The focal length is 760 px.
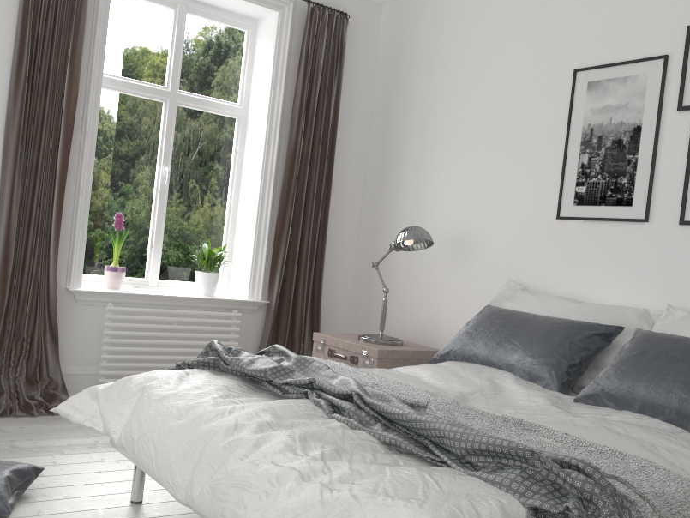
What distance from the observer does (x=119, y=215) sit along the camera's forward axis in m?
4.70

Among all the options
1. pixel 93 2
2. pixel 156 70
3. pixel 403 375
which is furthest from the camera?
pixel 156 70

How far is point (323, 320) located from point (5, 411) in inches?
87.9

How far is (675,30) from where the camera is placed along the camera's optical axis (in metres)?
3.67

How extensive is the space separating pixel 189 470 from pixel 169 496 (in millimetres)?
920

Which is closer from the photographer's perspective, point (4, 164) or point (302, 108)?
point (4, 164)

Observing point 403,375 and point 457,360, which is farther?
point 457,360

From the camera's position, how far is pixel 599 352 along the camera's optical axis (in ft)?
11.0

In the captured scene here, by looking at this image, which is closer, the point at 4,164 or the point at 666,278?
the point at 666,278

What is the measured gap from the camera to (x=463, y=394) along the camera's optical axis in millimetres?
3118

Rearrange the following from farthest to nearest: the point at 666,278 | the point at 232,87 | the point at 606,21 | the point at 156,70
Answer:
1. the point at 232,87
2. the point at 156,70
3. the point at 606,21
4. the point at 666,278

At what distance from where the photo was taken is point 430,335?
4.85 metres

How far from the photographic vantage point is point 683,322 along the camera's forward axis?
10.6ft

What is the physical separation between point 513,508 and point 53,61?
11.8 feet

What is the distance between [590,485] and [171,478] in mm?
1221

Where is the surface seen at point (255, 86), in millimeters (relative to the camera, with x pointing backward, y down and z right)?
(-5300, -1197, -624)

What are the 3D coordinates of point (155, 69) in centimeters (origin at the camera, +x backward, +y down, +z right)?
(-499, -123, -123)

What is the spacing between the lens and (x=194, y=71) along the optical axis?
514cm

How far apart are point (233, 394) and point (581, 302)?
1908 millimetres

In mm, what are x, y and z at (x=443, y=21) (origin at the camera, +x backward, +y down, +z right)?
(-5022, -1555, 647)

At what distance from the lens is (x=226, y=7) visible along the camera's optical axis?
5145 millimetres

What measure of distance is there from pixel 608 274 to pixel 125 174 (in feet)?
9.88

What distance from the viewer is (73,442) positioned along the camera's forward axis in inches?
144
